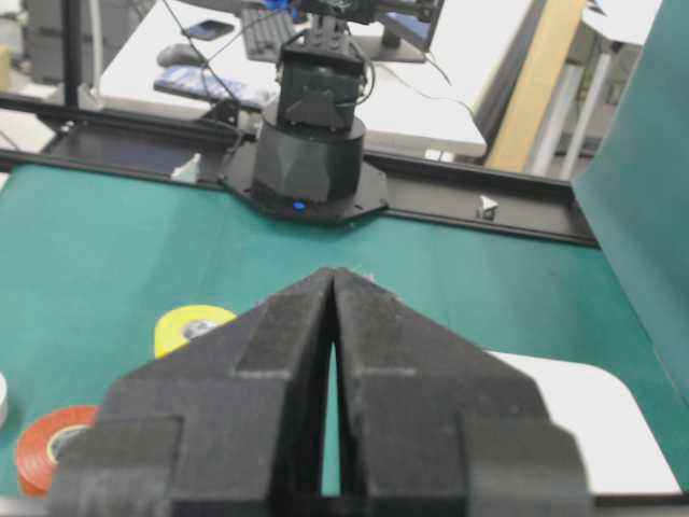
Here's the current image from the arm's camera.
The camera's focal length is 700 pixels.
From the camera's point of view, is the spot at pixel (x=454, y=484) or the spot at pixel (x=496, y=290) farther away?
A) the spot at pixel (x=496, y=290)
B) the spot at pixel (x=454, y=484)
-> A
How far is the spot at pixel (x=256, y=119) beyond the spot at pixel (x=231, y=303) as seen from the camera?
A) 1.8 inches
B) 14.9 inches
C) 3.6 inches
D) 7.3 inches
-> B
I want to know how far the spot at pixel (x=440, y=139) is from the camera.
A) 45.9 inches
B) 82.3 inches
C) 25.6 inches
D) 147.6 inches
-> A
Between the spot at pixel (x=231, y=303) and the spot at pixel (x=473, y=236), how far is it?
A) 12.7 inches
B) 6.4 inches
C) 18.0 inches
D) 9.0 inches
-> A
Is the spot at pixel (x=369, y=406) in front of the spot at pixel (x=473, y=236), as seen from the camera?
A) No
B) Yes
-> B
